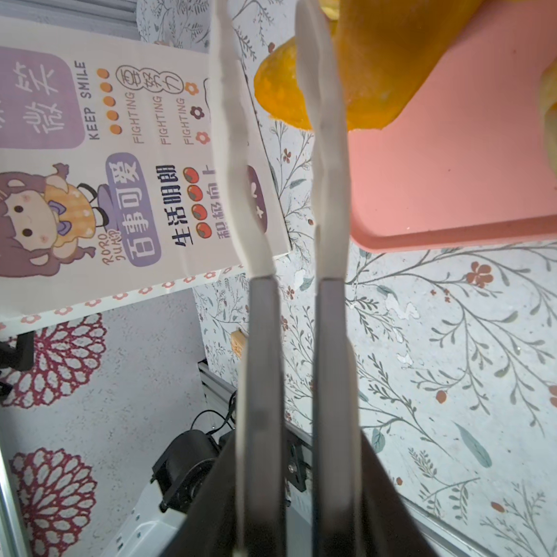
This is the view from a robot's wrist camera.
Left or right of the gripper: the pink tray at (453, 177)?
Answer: right
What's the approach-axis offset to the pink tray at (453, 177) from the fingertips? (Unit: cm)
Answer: about 12.9 centimeters
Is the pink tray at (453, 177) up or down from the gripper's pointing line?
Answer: up
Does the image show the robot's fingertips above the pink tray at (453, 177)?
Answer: no
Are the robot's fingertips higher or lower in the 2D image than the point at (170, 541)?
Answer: higher
